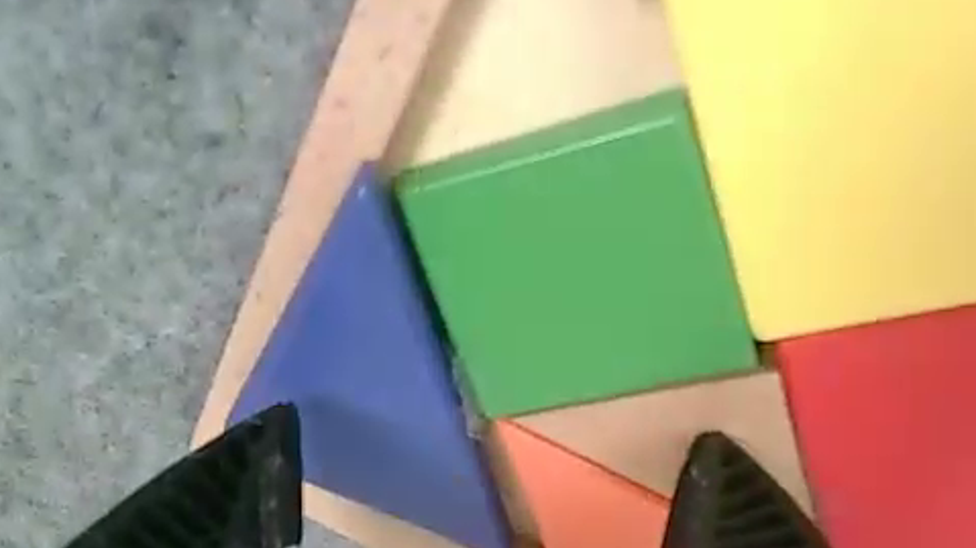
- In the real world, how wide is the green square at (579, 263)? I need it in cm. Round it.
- Best guess: 3 cm.
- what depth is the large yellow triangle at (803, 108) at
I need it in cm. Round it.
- Estimated at 10 cm.
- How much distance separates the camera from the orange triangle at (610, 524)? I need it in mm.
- I'd estimate 127 mm.
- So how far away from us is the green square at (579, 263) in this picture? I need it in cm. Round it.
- Somewhere near 11 cm.
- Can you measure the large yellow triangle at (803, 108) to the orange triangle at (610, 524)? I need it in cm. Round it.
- I'd say 6 cm.
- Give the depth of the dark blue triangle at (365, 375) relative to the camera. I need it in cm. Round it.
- Approximately 12 cm.
